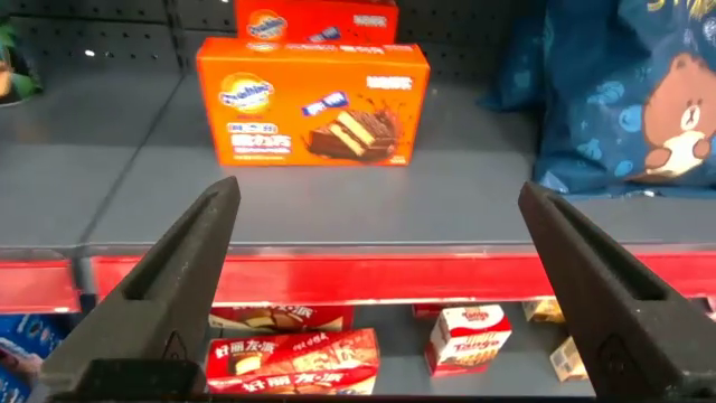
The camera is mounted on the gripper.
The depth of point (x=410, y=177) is 33.0cm.
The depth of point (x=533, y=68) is 40.5cm.
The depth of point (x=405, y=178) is 32.8cm.
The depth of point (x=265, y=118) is 29.0cm.
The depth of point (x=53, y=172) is 29.4cm.
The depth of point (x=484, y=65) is 47.3cm.
